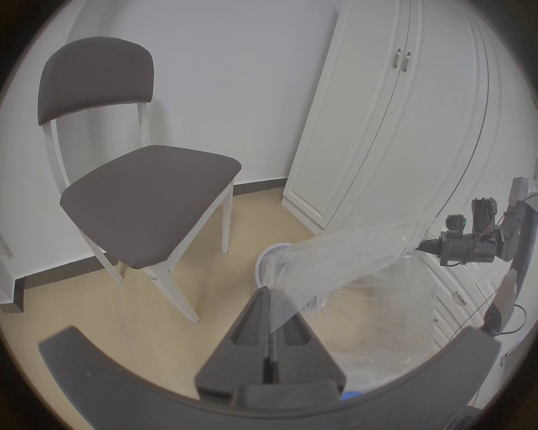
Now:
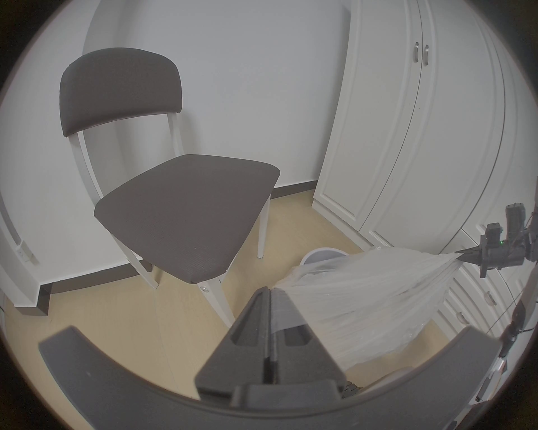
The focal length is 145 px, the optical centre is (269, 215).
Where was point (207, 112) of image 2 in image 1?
[178, 103]
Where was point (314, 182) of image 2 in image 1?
[285, 180]
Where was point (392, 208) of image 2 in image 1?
[357, 207]
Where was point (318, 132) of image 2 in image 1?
[292, 130]
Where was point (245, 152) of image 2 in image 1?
[215, 146]
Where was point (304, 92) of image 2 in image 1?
[280, 90]
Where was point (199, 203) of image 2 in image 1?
[152, 193]
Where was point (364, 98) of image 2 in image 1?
[338, 100]
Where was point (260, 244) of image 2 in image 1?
[224, 238]
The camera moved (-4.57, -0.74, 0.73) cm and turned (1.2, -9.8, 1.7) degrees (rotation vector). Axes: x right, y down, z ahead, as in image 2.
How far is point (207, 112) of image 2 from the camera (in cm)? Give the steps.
Same point in image 1: (178, 103)
Lens distortion: too large to triangulate
Estimated depth ~ 53.9 cm
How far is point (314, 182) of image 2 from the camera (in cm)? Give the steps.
Same point in image 1: (285, 180)
Lens distortion: small
With the camera's turn undone = (285, 180) rotated by (-1.2, 9.8, -1.7) degrees = (310, 181)
Parallax in x = 310 - 314 = -4 px, too small to triangulate
Estimated depth ~ 125.6 cm
